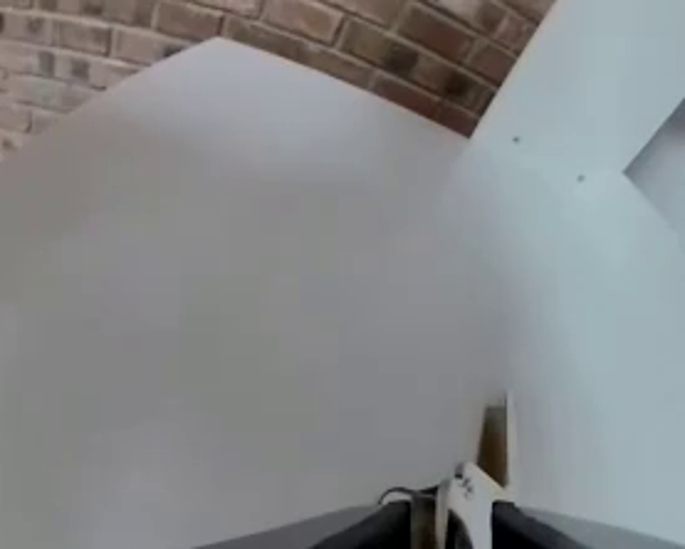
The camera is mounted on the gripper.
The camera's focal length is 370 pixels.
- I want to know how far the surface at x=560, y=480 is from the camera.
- 5.8 in
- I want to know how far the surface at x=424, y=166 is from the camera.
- 14.3 in
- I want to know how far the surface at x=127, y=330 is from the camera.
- 6.0 in
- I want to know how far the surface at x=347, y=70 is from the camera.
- 22.4 in
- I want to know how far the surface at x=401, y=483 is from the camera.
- 5.2 in
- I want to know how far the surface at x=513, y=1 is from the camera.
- 18.0 in
